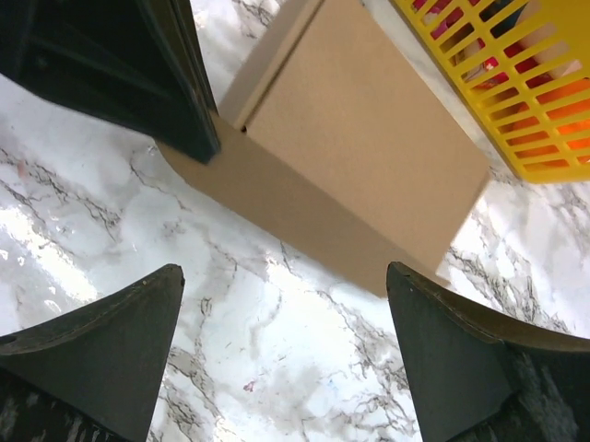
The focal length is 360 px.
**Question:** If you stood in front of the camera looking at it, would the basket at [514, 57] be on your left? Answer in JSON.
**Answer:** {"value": "yes"}

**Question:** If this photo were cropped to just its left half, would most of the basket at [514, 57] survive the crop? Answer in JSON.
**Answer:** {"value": "no"}

